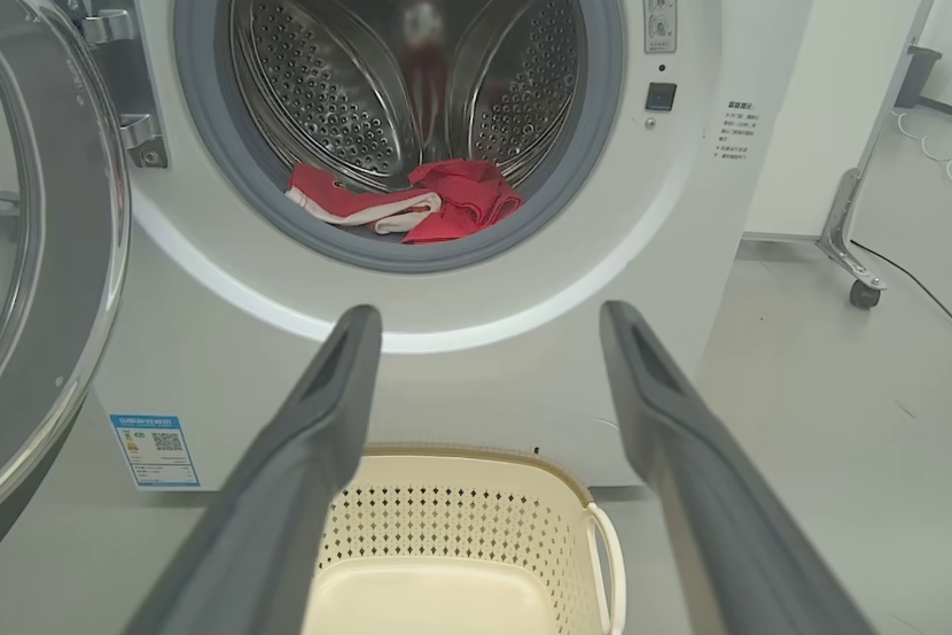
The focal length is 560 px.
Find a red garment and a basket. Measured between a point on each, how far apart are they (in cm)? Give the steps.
Red garment: at (466, 182), depth: about 47.6 cm
Basket: at (457, 557), depth: about 53.0 cm
Difference across the image: about 34.9 cm
Depth difference = 53.0 - 47.6 = 5.4 cm
Straight-line distance = sqrt(difference across the image^2 + depth difference^2) = sqrt(34.9^2 + 5.4^2) = 35.3 cm
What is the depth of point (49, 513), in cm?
52.8
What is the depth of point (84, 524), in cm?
53.1
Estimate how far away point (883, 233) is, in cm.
137.1
